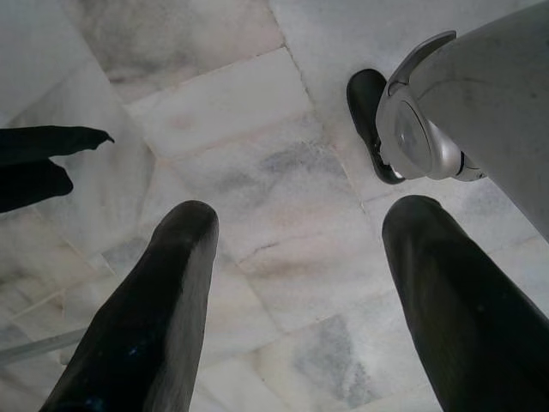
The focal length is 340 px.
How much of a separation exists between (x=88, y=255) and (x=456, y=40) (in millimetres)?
739

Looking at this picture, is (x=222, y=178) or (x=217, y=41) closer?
(x=217, y=41)

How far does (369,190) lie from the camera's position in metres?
0.62

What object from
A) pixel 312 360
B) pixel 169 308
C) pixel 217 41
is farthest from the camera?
pixel 312 360

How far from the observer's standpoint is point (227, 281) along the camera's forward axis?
711 millimetres

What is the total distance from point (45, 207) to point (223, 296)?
407 mm

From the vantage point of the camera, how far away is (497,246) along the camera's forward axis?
2.144 feet

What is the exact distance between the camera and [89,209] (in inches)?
26.28

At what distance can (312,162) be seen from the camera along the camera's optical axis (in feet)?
2.01

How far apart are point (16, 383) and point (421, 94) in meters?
1.15

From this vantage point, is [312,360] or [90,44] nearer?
[90,44]

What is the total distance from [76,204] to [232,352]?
0.46m

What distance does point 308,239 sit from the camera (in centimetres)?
66.4

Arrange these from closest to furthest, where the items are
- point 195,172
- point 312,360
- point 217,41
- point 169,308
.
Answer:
1. point 169,308
2. point 217,41
3. point 195,172
4. point 312,360

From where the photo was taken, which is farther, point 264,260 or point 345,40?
point 264,260

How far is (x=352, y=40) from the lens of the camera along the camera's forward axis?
1.774 ft

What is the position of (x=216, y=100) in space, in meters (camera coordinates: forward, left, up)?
(0.574, 0.099, 0.184)

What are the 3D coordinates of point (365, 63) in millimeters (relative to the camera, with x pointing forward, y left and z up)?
(554, -149, 239)

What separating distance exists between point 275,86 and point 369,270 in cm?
39.3

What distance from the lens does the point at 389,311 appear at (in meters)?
0.71

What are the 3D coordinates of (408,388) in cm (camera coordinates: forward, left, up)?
(77.8, -30.6, -41.0)

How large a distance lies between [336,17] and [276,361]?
0.70 m

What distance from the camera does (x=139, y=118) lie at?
1.940ft
